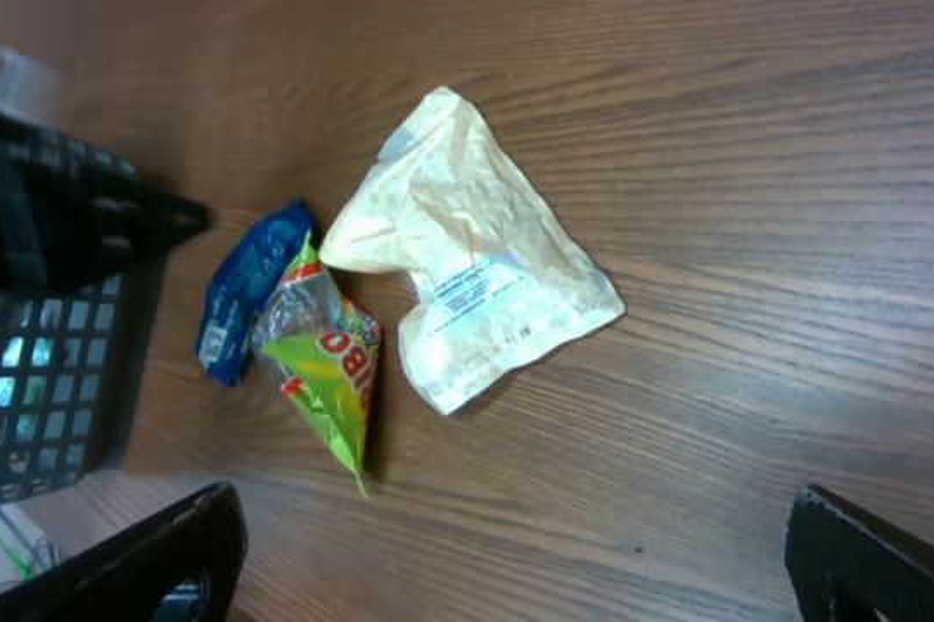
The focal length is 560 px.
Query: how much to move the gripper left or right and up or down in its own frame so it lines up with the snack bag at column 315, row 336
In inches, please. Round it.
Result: left by 5 in, down by 4 in
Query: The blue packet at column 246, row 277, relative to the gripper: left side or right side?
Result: left
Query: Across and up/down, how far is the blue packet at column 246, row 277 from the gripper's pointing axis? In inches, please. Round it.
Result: left by 9 in, down by 4 in
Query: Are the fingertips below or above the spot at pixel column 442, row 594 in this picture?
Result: above
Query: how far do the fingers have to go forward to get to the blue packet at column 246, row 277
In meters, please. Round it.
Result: ~0.35 m
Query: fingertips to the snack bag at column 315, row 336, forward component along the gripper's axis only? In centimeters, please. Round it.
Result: ~27 cm
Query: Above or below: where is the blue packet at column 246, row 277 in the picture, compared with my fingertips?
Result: above
